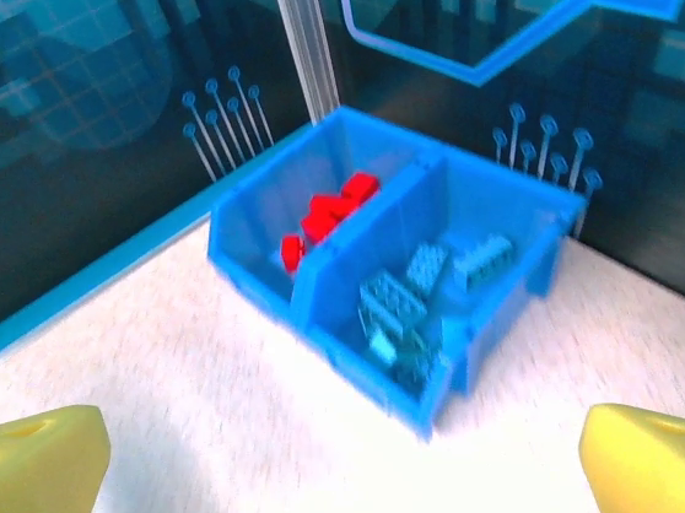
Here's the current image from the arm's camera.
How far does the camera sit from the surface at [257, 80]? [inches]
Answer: ~27.1 in
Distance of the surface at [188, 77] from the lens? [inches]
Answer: ~24.4 in
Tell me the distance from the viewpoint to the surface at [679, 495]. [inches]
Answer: ~2.7 in
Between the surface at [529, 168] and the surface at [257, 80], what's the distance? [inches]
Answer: ~15.7 in
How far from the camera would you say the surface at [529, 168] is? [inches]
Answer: ~20.9 in
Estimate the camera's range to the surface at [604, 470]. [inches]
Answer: ~3.4 in
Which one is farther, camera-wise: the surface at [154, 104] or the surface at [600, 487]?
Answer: the surface at [154, 104]
